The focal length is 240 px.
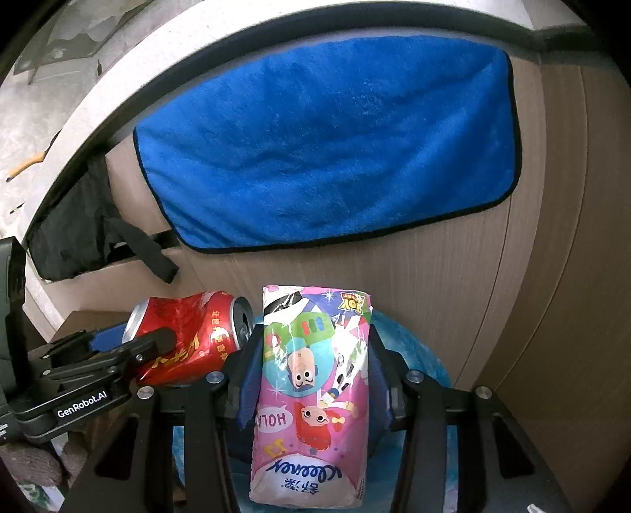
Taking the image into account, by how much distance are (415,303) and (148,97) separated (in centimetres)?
36.5

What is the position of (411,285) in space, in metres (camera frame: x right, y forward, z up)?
(0.104, 0.244, -0.020)

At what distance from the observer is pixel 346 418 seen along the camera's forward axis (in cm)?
8.6

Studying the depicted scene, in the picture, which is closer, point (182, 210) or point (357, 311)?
point (357, 311)

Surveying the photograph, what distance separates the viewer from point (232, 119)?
0.16m

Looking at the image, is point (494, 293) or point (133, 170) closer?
point (133, 170)

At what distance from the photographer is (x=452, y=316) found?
263mm

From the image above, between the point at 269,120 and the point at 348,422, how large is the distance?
0.19 meters

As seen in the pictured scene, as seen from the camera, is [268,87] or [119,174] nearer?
[268,87]

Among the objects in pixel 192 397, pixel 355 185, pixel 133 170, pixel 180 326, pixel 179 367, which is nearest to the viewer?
pixel 192 397

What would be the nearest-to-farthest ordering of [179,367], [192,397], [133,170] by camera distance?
[192,397] < [179,367] < [133,170]

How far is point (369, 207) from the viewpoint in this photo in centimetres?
18.9

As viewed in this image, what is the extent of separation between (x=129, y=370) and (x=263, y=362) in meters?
0.08

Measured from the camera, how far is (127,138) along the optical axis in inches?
7.04

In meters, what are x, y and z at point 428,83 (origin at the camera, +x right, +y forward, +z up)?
(0.083, 0.124, 0.133)

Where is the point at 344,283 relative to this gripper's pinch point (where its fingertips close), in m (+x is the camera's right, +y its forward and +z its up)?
(0.031, 0.124, 0.019)

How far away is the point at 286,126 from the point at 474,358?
16.14 inches

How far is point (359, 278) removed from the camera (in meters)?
0.25

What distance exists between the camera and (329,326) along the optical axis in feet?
0.34

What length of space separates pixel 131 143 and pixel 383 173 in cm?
26.1

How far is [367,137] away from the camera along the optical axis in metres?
0.16

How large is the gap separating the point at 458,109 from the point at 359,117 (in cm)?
8.0

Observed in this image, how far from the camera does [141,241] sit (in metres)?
0.23

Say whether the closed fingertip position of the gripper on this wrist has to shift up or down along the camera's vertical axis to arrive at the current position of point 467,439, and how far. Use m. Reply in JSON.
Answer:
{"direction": "down", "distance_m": 0.020}

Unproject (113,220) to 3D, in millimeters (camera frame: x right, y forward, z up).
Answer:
(-241, 215, 56)

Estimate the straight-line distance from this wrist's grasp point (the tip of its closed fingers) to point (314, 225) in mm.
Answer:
103

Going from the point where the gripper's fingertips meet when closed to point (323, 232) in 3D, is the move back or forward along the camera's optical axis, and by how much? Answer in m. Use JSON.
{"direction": "forward", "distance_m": 0.076}
